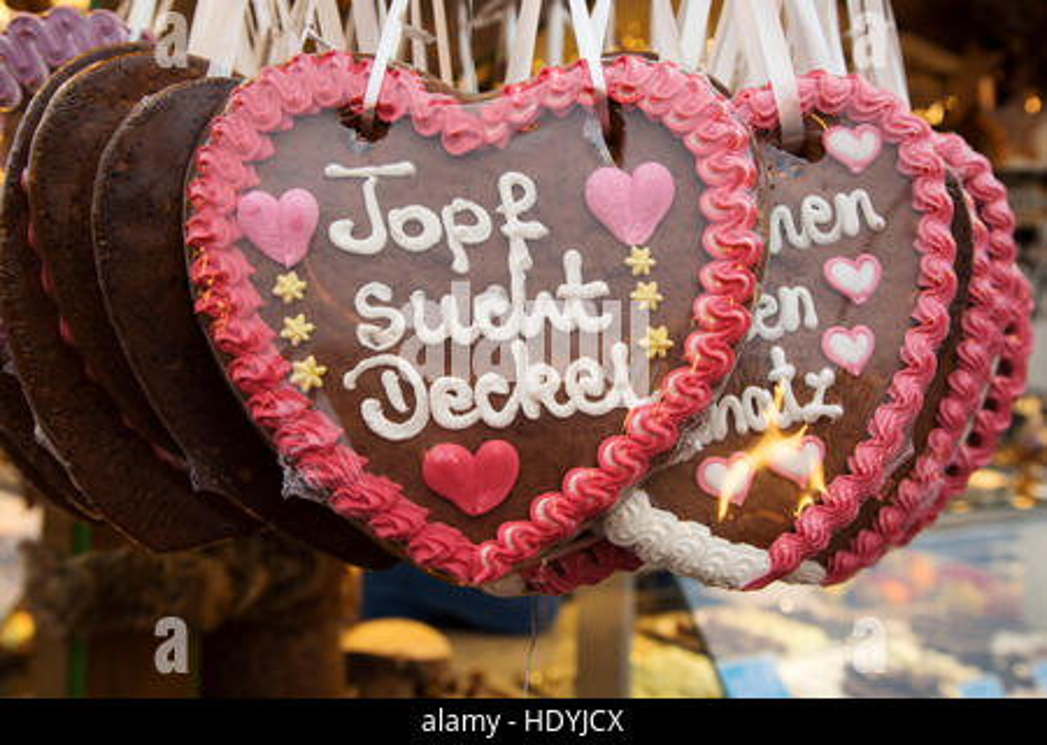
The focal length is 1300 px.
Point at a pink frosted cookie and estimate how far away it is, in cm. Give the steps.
Location: (475, 292)
Opposite edges: (196, 306), (755, 278)
Apparent span = sqrt((755 - 196)**2 + (306 - 278)**2) = 560 px
Real span ~ 17.5 cm
Depth = focal length * real span / apparent span = 1300 * 17.5 / 560 = 40.6 cm
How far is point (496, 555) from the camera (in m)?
0.404
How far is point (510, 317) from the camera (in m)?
0.404
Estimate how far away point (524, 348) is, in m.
0.404
